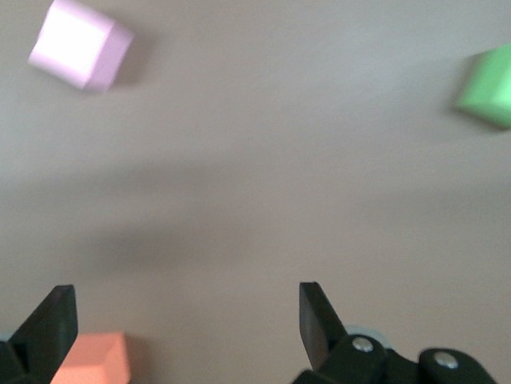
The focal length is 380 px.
Report fingertip-to-orange block @ [97, 359] range. Use cm. Don't use digits. Answer: thirty-one centimetres
left or right for the pink block @ [81, 45] Answer: left
Wrist camera view: which way, up or down, to aim the gripper at the pink block @ [81, 45]? Answer: up
Which way, up or down in its own camera frame, should the end effector shift to point directly at the green cube @ [493, 94]? Answer: up
How should I move, left or right, to get my gripper in line with the green cube @ [493, 94]? Answer: right
how far do the fingers have to go forward to get to the pink block @ [81, 45]
Use cm. Don't use digits. Answer: twenty-one centimetres
